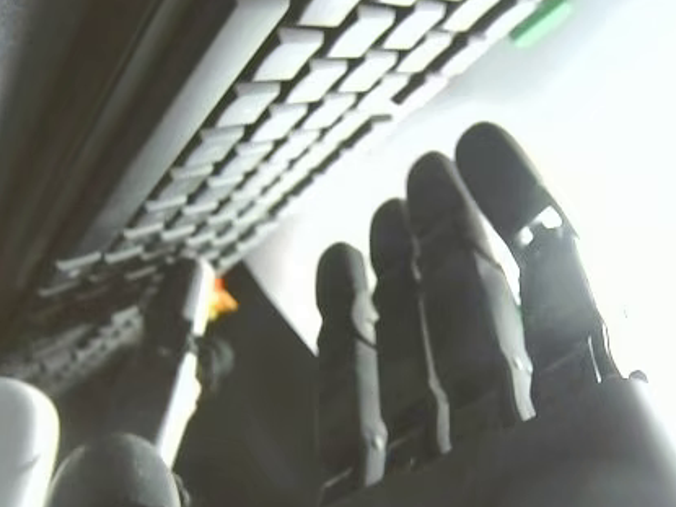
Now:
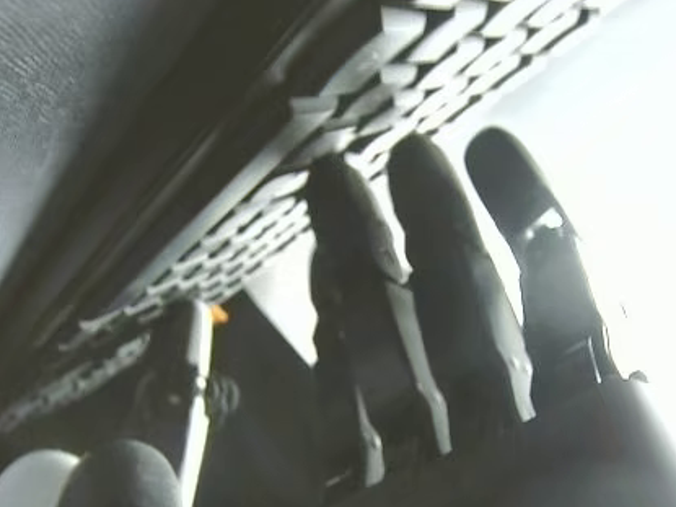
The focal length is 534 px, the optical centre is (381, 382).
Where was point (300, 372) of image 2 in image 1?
[304, 358]
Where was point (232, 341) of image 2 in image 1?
[240, 331]
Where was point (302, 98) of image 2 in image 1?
out of view
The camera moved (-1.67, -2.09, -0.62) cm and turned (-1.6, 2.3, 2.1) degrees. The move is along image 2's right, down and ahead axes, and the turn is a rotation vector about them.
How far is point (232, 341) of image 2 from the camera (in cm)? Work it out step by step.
In image 1: (240, 331)
Lens distortion: small
Corrected for the turn = (240, 331) rotated by (1.6, -2.3, -2.1) degrees = (214, 321)
Disparity in y = 321 - 341 = -20 px
Pixels from centre = 321 - 382 = -61 px
Depth = (focal length * move down - pixels from centre * move ahead) / disparity = (534 * (-2.09) - (-61) * (-0.62)) / (-20) = (-1116.06 - 37.82) / (-20) = -1153.88 / (-20) = 57.7 cm
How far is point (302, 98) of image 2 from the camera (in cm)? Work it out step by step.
In image 1: out of view, so can't triangulate
Depth: about 10.2 cm
